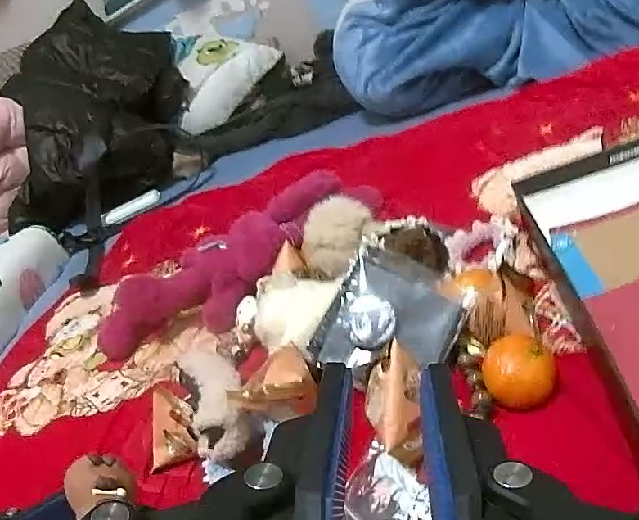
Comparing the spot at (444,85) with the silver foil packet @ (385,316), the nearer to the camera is the silver foil packet @ (385,316).
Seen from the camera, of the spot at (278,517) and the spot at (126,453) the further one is the spot at (126,453).
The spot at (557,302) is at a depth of 27.4cm.
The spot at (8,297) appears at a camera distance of 69.8cm.
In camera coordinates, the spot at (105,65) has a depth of 114.6cm.
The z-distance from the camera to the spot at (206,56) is 122.5cm.
